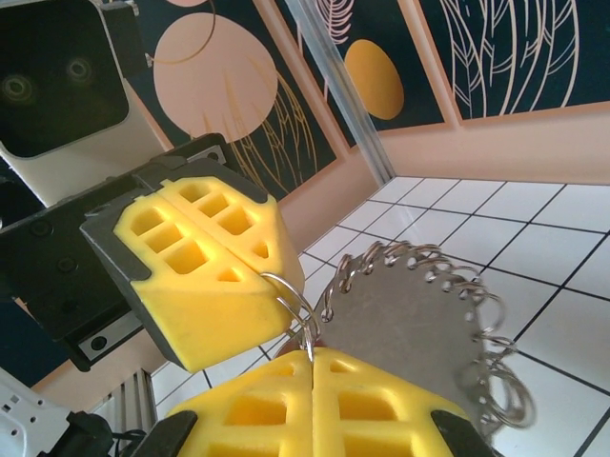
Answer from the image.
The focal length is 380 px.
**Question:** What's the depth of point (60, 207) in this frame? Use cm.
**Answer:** About 12.8cm.

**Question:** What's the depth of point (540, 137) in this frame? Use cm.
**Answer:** About 58.4cm.

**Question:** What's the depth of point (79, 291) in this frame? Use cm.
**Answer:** About 13.8cm.

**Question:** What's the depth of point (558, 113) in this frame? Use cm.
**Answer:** About 54.0cm.

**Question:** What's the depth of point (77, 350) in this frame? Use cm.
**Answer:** About 14.7cm.

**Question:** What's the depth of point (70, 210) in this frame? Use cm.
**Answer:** About 13.0cm.

